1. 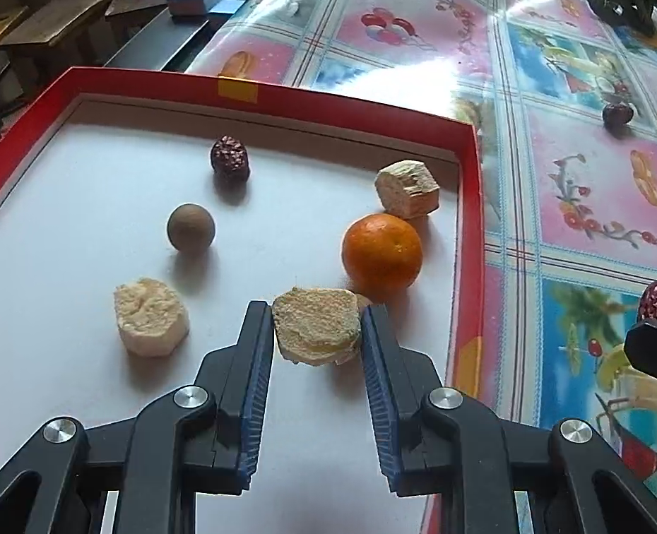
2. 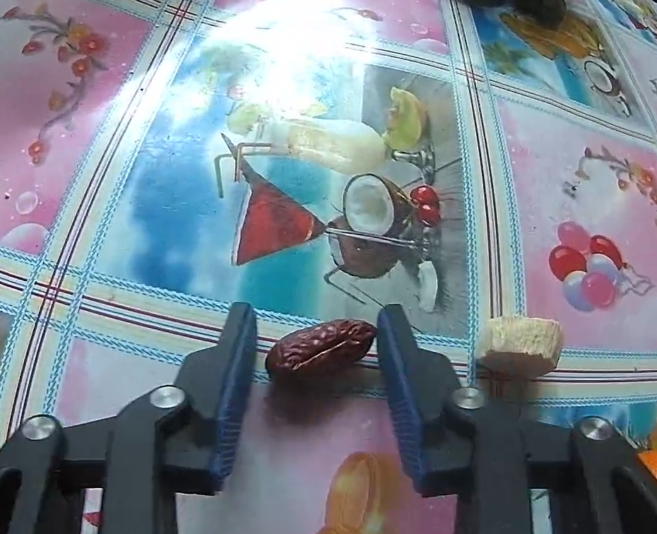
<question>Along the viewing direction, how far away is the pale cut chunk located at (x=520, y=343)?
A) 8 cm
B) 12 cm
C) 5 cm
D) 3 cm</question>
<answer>B)</answer>
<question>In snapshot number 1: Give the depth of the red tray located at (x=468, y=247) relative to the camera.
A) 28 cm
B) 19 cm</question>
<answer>B)</answer>
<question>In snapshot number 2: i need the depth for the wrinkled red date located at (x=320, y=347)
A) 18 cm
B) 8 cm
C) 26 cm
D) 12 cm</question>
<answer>D)</answer>
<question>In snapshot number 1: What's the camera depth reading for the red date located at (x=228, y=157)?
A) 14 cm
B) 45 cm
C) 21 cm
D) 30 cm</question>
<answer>C)</answer>
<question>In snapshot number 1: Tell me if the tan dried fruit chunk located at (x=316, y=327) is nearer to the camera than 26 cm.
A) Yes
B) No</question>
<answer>A)</answer>
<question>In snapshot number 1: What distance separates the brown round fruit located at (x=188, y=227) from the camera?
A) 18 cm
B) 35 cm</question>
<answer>A)</answer>
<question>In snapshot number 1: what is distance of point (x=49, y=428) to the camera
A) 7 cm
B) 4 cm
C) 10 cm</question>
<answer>A)</answer>
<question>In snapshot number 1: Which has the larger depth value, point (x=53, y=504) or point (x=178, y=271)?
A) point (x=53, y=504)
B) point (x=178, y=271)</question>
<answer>B)</answer>
